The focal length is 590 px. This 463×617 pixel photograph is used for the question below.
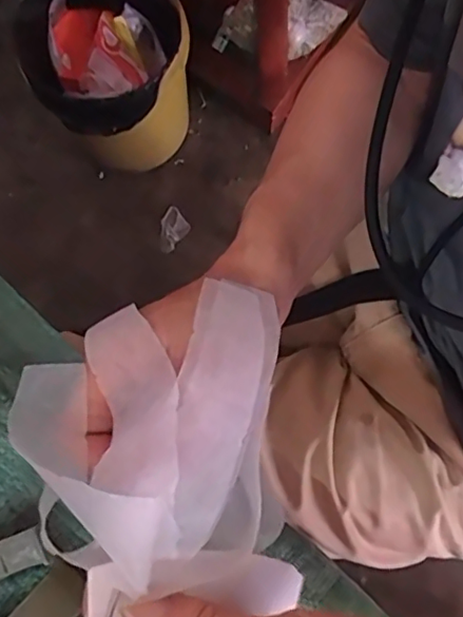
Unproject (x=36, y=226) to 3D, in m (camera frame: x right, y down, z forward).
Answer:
(-0.395, -0.167, 1.183)

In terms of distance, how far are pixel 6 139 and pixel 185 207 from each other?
42.0 centimetres

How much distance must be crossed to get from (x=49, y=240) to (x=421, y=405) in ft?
3.017

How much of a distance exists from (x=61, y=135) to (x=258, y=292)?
1.092 m

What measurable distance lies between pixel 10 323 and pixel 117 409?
19.4 cm

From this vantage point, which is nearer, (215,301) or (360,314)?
(215,301)

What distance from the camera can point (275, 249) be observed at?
300mm

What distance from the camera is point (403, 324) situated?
0.428 meters

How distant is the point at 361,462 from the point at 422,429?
0.050 m

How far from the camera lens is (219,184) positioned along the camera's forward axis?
1.181 metres

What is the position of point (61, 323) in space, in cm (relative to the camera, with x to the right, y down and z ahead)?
(-31.7, 2.7, 109.7)

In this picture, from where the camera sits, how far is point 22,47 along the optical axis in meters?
0.886

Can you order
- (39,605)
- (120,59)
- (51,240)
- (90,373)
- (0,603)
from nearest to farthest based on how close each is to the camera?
(90,373) < (39,605) < (0,603) < (120,59) < (51,240)

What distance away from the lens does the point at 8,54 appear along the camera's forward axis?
127.2 cm

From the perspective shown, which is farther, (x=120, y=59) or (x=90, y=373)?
(x=120, y=59)

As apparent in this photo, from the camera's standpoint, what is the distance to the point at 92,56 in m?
0.993

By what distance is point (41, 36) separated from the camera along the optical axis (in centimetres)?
93.0

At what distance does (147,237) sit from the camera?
1.160 m

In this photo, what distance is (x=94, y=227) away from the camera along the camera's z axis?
1.181 m

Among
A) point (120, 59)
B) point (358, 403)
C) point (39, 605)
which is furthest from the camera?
point (120, 59)

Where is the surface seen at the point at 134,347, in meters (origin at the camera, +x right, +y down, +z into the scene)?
(-0.043, 0.017, 0.258)

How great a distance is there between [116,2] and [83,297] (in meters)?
0.525

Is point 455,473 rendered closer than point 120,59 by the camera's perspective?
Yes
